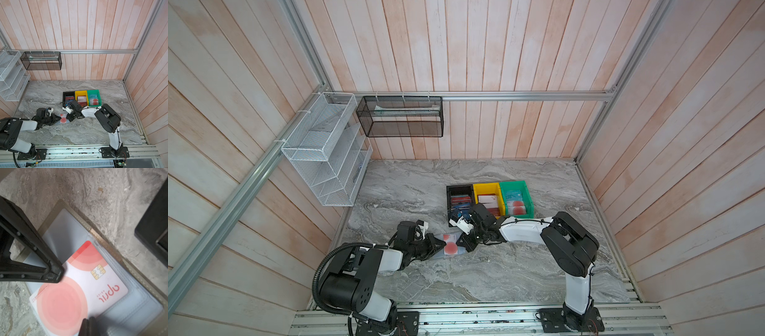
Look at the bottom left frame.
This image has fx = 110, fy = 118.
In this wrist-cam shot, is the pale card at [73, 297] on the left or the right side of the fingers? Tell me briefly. My answer: left.
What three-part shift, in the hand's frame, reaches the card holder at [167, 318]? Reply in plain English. 5.8 cm to the right, 1.8 cm up and 0.9 cm back from the fingertips.
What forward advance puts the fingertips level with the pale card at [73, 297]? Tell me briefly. 1.6 cm ahead.
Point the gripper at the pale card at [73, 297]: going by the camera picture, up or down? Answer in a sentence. Go up to aim at the pale card at [73, 297].
